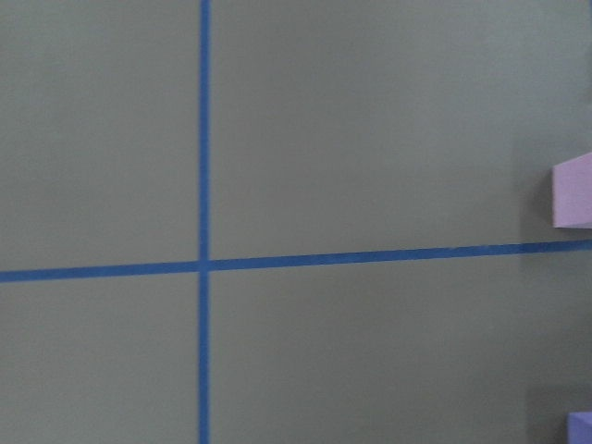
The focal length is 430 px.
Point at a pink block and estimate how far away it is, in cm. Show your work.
Pixel: (572, 175)
Edges: (572, 159), (572, 228)
Apparent size = 228 - 159 = 69 px
Actual size ≈ 6.1 cm
Depth = focal length × actual size / apparent size = 430 × 6.1 / 69 = 38.0 cm
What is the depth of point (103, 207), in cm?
36.6
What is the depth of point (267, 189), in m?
0.380
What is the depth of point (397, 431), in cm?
37.4
